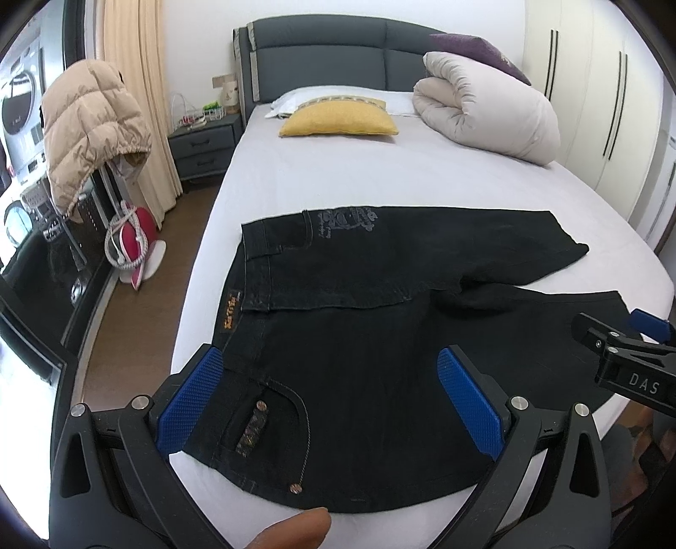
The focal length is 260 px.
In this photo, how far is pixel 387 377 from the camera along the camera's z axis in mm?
273

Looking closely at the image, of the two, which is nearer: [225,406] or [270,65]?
[225,406]

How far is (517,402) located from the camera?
0.065 m

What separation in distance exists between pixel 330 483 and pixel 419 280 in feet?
1.015

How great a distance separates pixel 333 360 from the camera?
11.52 inches

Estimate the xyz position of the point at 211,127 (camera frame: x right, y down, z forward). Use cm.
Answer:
(-88.5, -107.8, 154.5)

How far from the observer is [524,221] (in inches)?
21.23

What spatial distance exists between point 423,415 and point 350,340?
0.128 m

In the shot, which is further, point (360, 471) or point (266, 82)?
point (266, 82)

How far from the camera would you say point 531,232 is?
506 millimetres

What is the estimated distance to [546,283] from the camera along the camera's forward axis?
38.5 cm

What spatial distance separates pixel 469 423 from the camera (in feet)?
0.258

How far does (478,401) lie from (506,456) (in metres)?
0.032

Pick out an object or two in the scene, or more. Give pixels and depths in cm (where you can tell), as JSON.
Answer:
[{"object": "beige puffer jacket", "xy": [89, 131]}, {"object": "yellow pillow", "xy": [338, 120], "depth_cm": 92.8}, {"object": "nightstand", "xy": [203, 146]}, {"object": "white bed", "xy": [380, 178]}, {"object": "rolled white duvet", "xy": [486, 114]}]

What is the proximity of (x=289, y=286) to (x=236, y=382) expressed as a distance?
163 millimetres

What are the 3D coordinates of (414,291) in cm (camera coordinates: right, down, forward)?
(12.2, 2.5, 37.5)

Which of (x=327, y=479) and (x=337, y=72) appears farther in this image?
(x=337, y=72)

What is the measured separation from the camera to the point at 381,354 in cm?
29.8
